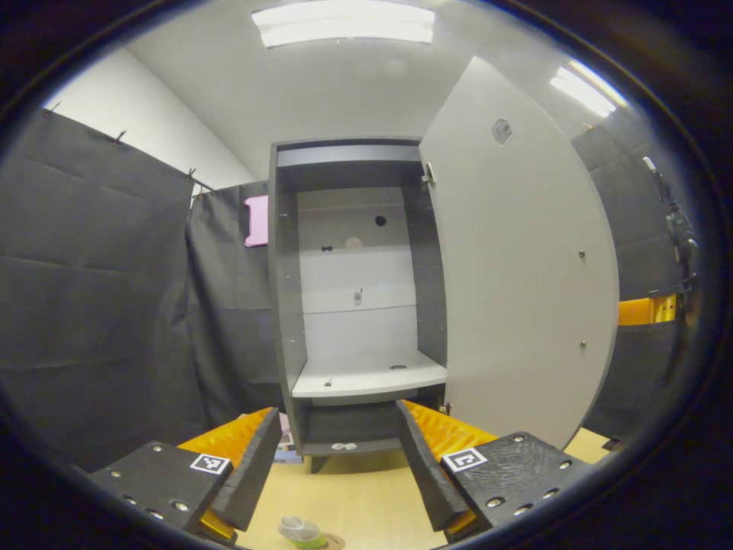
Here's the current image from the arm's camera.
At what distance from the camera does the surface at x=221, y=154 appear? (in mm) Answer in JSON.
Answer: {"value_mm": 1932}
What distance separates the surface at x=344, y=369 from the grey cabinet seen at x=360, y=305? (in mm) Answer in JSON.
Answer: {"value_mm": 239}
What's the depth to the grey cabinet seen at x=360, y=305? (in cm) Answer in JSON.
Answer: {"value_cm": 76.7}
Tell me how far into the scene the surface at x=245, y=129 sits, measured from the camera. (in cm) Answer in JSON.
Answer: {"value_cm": 190.0}
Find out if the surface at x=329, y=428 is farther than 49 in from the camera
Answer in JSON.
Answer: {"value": false}
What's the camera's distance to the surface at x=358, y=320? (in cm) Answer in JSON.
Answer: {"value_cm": 76.3}
